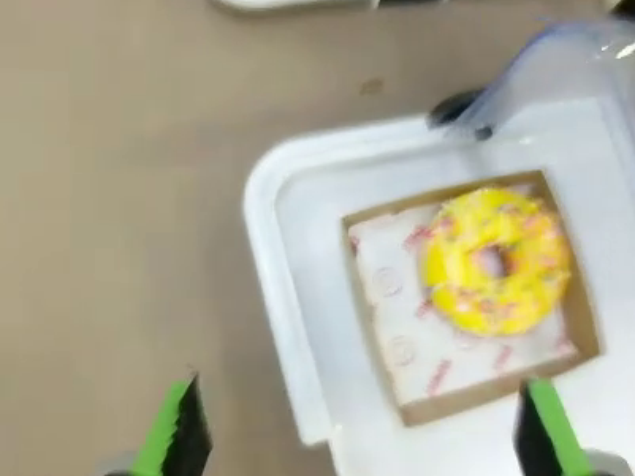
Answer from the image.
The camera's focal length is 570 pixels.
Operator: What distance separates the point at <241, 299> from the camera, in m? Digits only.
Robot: 0.355
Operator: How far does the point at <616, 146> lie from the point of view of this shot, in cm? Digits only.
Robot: 39.8
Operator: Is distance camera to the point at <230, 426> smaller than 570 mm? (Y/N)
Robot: Y
